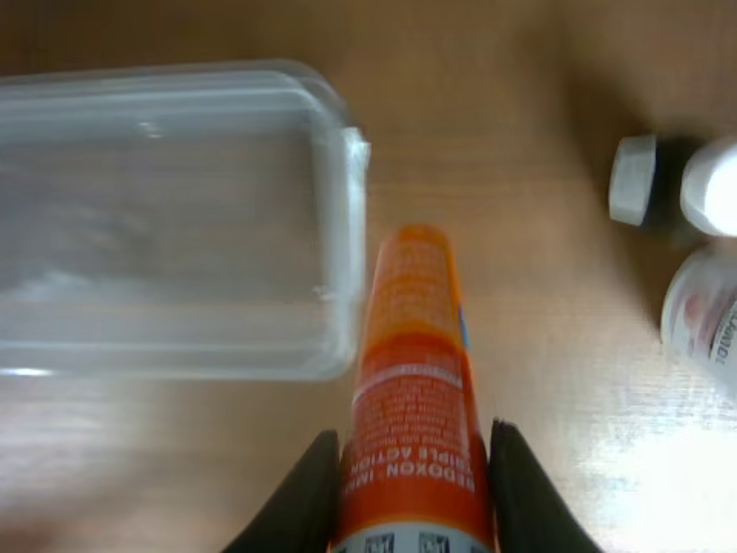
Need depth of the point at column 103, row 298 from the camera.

Looks like 34.7 cm.

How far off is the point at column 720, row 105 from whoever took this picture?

Roughly 26.1 cm.

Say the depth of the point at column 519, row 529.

It's 6.4 cm away.

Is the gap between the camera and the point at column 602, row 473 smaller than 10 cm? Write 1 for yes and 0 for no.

0

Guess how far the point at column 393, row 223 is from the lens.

Approximately 30.4 cm.

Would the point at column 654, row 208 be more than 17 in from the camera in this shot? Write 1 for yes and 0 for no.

0

